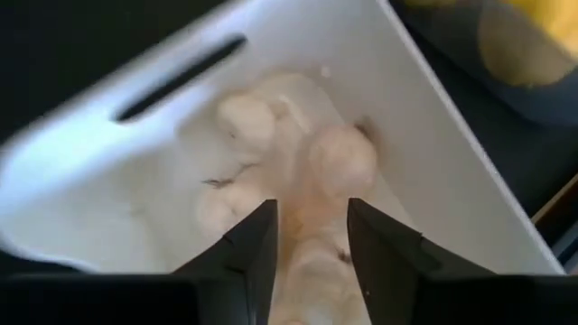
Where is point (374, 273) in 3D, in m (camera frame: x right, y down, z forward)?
(0.023, 0.030, 0.078)

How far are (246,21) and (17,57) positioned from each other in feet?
0.488

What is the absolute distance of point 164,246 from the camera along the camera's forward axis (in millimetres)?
152

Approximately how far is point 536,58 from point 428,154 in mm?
101

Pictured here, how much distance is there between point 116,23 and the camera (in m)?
0.169

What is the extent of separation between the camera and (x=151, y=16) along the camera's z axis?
0.558 ft

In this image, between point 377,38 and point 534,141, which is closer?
point 377,38

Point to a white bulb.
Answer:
[308, 270]

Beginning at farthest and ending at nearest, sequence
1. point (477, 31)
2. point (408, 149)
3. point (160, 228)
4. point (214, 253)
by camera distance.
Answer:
point (477, 31), point (160, 228), point (408, 149), point (214, 253)

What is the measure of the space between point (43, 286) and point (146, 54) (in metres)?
0.164

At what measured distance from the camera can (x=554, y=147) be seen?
188mm

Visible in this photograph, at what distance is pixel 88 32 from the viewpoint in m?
0.167

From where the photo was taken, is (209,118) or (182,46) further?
(209,118)

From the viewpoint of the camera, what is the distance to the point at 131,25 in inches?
6.66

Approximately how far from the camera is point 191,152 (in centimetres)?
15.5

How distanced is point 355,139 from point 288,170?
1.47 inches

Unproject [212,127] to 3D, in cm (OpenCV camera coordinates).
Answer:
(-4.0, -1.8, 15.5)

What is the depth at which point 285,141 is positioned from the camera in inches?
5.99
